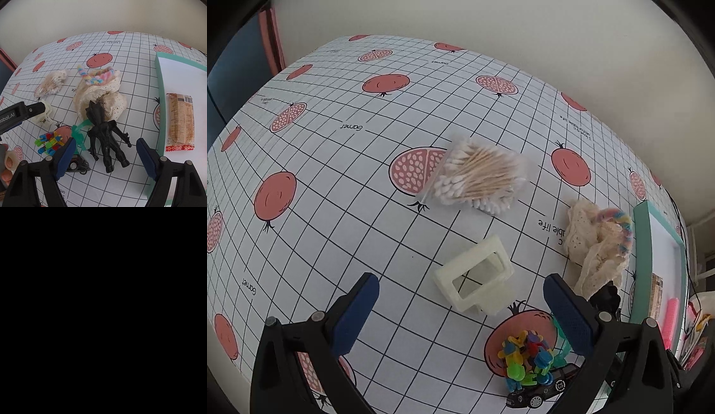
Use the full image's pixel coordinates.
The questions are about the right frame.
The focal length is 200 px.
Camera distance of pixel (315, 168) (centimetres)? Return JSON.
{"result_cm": 16}

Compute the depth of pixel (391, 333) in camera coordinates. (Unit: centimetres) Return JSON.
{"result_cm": 12}

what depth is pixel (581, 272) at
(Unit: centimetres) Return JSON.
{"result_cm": 14}

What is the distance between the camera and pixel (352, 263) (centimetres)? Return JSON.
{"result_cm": 14}

